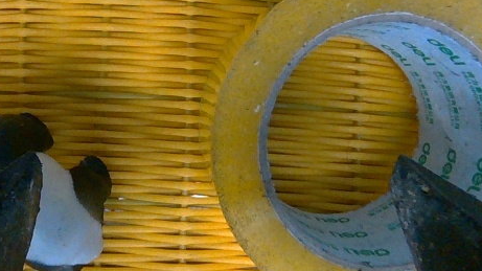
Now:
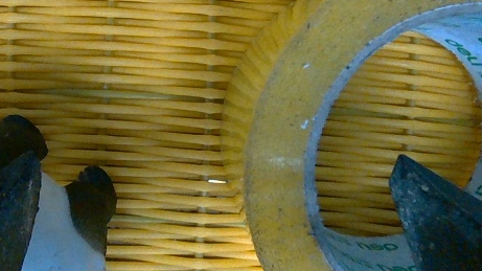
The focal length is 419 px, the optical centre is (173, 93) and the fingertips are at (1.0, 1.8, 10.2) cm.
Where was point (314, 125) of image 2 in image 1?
[264, 109]
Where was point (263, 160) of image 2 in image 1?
[226, 137]
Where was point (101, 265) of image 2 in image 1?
[99, 232]
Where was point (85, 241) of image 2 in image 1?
[86, 210]
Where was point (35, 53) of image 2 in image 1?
[42, 62]
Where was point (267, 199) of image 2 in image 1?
[229, 168]
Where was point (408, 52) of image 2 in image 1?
[354, 57]
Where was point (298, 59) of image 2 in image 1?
[250, 58]
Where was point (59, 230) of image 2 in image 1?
[65, 200]
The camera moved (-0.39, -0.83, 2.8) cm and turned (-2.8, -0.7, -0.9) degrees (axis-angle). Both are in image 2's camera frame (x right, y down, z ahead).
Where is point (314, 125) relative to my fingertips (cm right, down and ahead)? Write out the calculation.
In image 1: (264, 109)
Lens distortion: small
Without the rotation = (264, 109) rotated by (2.8, 0.7, 0.9) degrees = (269, 90)
Disparity in x = 269 − 314 = -45 px
Pixels from centre = 269 − 173 = 96 px
Depth = (focal length × move right − pixels from centre × move ahead) ÷ disparity = (419 × (-0.39) − 96 × 2.8) ÷ (-45) = (-163.41 − 268.8) ÷ (-45) = -432.21 ÷ (-45) = 9.6 cm
Right of the camera = (x − centre x) × depth ÷ focal length = (314 − 173) × 9.6 ÷ 419 = 3.2 cm
Down from the camera = (y − centre y) × depth ÷ focal length = (125 − 93) × 9.6 ÷ 419 = 0.7 cm
From the fingertips = (right, down, depth) − fingertips = (3.2, 0.7, 9.6) − (1.0, 1.8, 10.2) = (2.2, -1.1, -0.6) cm
Is that point where the fingertips would close? maybe
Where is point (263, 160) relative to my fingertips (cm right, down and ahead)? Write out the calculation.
In image 1: (226, 137)
Lens distortion: small
Without the rotation = (226, 137) rotated by (2.8, 0.7, 0.9) degrees = (230, 117)
Disparity in y = 117 − 160 = -43 px
Pixels from centre = 117 − 93 = 24 px
Depth = (focal length × move down − pixels from centre × move ahead) ÷ disparity = (419 × (-0.83) − 24 × 2.8) ÷ (-43) = (-347.77 − 67.2) ÷ (-43) = -414.97 ÷ (-43) = 9.7 cm
Right of the camera = (x − centre x) × depth ÷ focal length = (263 − 173) × 9.7 ÷ 419 = 2.1 cm
Down from the camera = (y − centre y) × depth ÷ focal length = (160 − 93) × 9.7 ÷ 419 = 1.6 cm
From the fingertips = (right, down, depth) − fingertips = (2.1, 1.6, 9.7) − (1.0, 1.8, 10.2) = (1.1, -0.2, -0.5) cm
Is that point where the fingertips would close? yes
